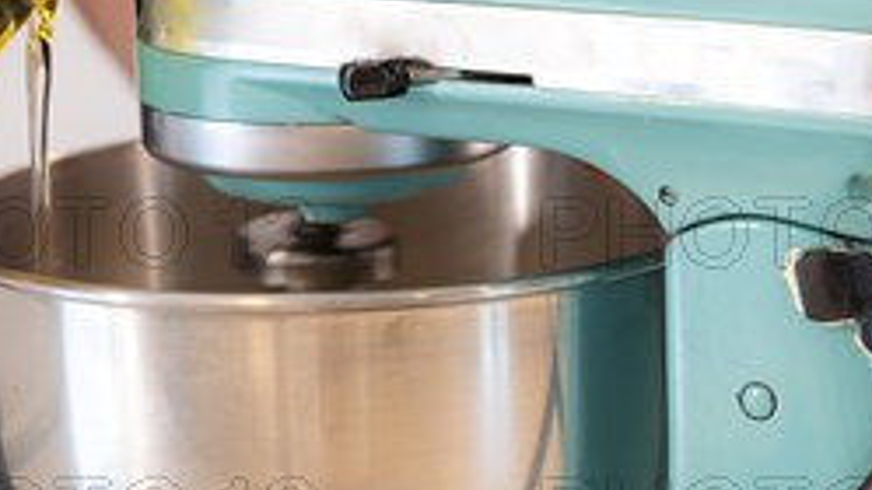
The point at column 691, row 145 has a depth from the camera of 1240 mm.
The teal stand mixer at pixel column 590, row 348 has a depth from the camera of 1301 mm.
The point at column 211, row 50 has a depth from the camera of 1295 mm.
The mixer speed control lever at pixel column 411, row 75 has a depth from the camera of 1258 mm.
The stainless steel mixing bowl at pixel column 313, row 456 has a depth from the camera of 1288 mm.
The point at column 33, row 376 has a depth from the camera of 1327 mm.
